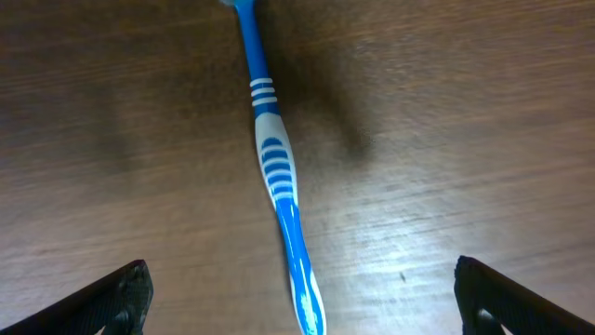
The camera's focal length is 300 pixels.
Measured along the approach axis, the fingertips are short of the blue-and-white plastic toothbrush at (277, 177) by 1.5 in.
